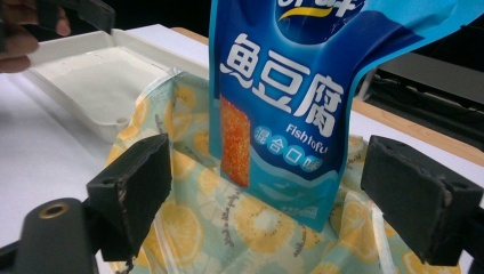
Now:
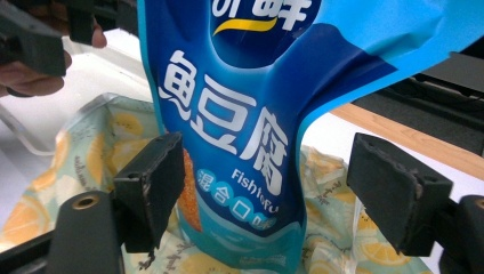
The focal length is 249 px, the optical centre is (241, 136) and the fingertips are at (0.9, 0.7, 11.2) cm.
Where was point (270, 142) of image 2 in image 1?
[325, 97]
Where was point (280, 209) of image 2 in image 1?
[328, 150]
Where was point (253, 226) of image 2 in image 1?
[303, 168]
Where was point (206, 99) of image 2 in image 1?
[269, 69]
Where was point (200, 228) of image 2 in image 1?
[247, 183]
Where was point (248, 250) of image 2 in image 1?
[290, 198]
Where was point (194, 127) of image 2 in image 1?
[256, 92]
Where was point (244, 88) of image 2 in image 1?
[303, 60]
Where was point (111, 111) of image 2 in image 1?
[177, 83]
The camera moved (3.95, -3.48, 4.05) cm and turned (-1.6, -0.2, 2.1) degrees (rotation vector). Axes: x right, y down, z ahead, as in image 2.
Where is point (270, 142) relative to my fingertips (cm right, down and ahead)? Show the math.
Match in image 1: (325, 97)
Lens distortion: small
Without the rotation = (325, 97) rotated by (1.6, 0.2, -2.1) degrees = (325, 87)
Parallax in x = 325 - 270 = 55 px
Pixels from centre = 325 - 241 = 84 px
Depth = (focal length * move right - pixels from centre * move ahead) / parallax = (249 * 3.95 - 84 * 4.05) / 55 = (983.55 - 340.2) / 55 = 643.35 / 55 = 11.7 cm
Right of the camera = (x - centre x) * depth / focal length = (270 - 241) * 11.7 / 249 = 1.4 cm
Down from the camera = (y - centre y) * depth / focal length = (142 - 136) * 11.7 / 249 = 0.3 cm
From the fingertips = (right, down, depth) - fingertips = (1.4, 0.3, 11.7) - (0.9, 0.7, 11.2) = (0.5, -0.4, 0.5) cm
If I closed now, would that point be between the fingertips? maybe
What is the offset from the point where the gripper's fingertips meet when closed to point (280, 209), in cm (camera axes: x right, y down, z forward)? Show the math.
Match in image 1: (328, 150)
Lens distortion: small
Without the rotation = (328, 150) rotated by (1.6, 0.2, -2.1) degrees = (329, 140)
Parallax in y = 140 - 209 = -69 px
Pixels from centre = 140 - 136 = 4 px
Depth = (focal length * move down - pixels from centre * move ahead) / parallax = (249 * (-3.48) - 4 * 4.05) / (-69) = (-866.52 - 16.2) / (-69) = -882.72 / (-69) = 12.8 cm
Right of the camera = (x - centre x) * depth / focal length = (280 - 241) * 12.8 / 249 = 2.0 cm
Down from the camera = (y - centre y) * depth / focal length = (209 - 136) * 12.8 / 249 = 3.8 cm
From the fingertips = (right, down, depth) - fingertips = (2.0, 3.8, 12.8) - (0.9, 0.7, 11.2) = (1.1, 3.1, 1.6) cm
If I closed now, would that point be between the fingertips? no
